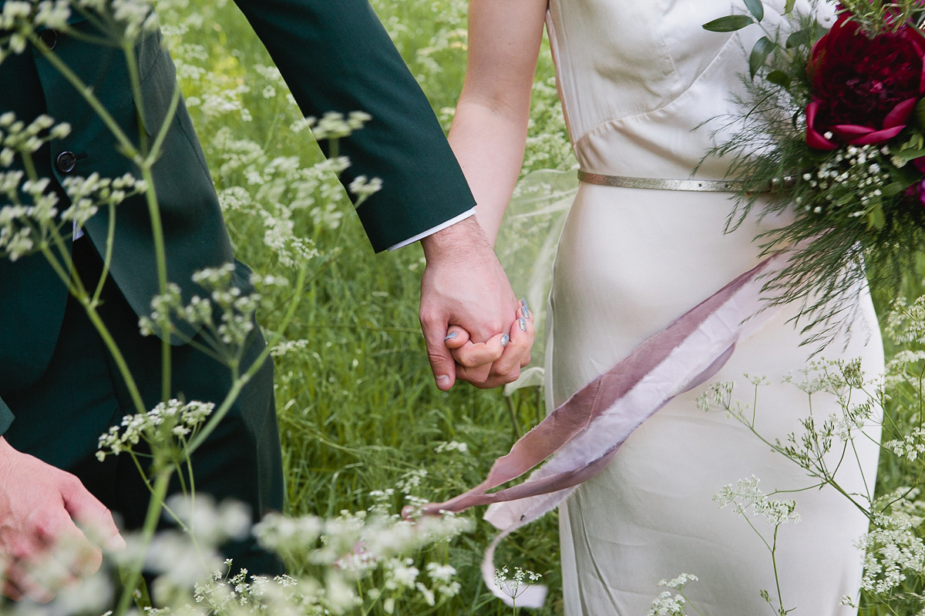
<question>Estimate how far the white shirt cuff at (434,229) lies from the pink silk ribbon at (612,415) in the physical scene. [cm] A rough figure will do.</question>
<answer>23 cm</answer>
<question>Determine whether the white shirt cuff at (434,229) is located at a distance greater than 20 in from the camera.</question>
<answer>yes</answer>
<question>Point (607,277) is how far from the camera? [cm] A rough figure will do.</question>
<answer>111 cm</answer>
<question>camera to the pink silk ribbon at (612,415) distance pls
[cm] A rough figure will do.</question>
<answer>107 cm</answer>
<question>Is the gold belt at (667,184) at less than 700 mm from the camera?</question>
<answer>no</answer>
